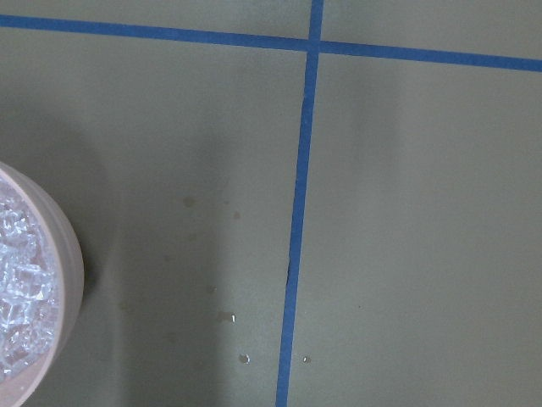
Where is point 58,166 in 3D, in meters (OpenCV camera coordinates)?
(-0.182, -0.030, 0.334)

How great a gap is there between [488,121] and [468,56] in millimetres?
58

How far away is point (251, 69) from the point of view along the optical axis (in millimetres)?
332

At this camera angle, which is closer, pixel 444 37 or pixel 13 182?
pixel 13 182

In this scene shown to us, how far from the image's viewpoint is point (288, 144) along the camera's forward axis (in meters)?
0.34

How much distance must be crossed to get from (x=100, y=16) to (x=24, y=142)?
12.4cm

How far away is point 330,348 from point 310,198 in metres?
0.13

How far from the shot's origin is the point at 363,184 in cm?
33.6

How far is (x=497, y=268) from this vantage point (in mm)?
339

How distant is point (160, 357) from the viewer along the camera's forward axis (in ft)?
1.12

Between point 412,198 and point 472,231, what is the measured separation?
0.198ft

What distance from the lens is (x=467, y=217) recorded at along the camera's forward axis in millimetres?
337

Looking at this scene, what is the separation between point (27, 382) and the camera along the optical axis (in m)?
0.28

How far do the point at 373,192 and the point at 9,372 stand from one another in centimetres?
32.3

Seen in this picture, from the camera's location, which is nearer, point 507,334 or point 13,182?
point 13,182

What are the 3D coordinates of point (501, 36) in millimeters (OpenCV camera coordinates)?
(195, -141, 331)

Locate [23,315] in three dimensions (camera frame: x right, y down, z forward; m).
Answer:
(-0.192, 0.087, 0.301)

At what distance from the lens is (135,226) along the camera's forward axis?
33.7 cm

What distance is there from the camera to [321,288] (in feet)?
1.11

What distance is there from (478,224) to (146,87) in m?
0.31
